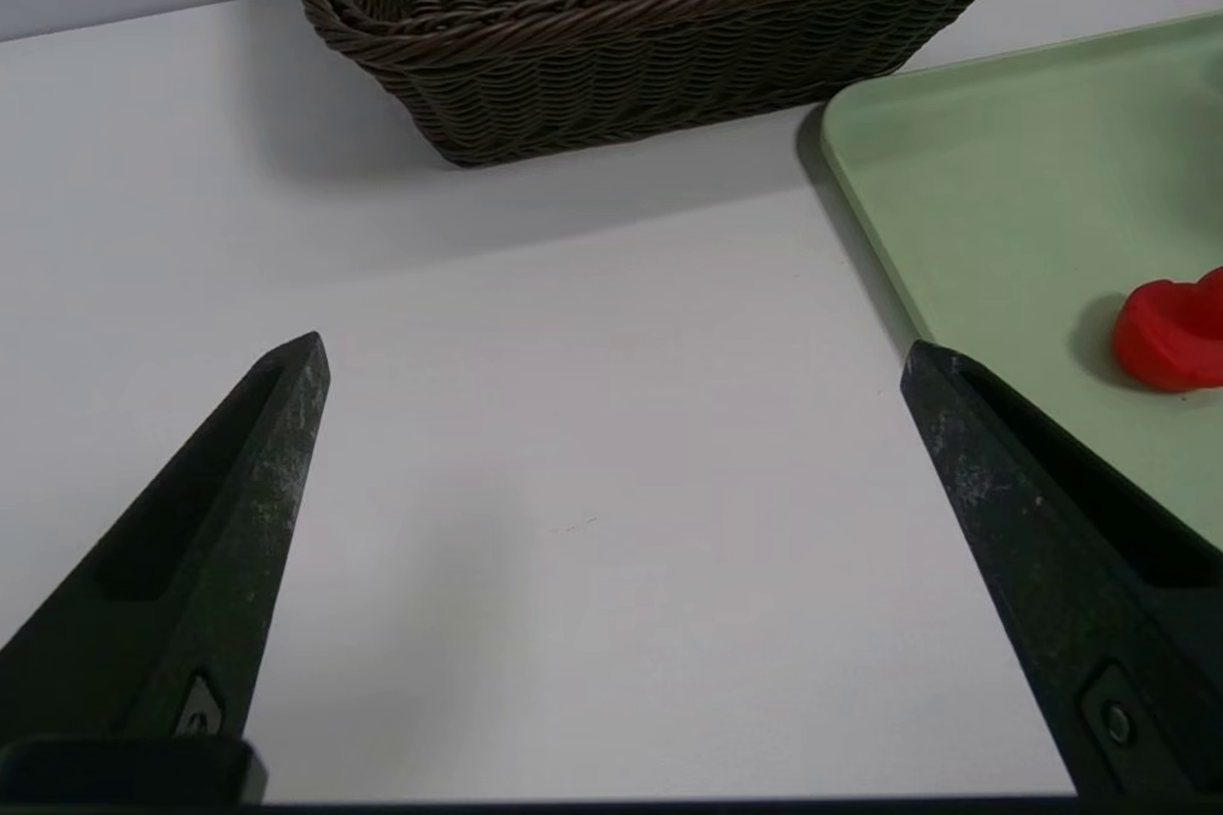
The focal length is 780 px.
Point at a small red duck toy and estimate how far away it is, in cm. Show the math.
Pixel: (1188, 324)
Opposite edges: (1192, 283), (1215, 386)
Size in pixels = sqrt((1215 - 1192)^2 + (386 - 283)^2) = 106 px
True size: about 3.8 cm
Depth = focal length * true size / size in pixels = 780 * 3.8 / 106 = 28.0 cm
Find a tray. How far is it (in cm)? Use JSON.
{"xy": [1065, 171], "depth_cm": 34.5}
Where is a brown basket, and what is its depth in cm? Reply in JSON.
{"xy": [545, 47], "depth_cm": 27.4}
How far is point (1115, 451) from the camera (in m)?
0.281
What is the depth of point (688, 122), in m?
0.364
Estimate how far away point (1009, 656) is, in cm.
25.1
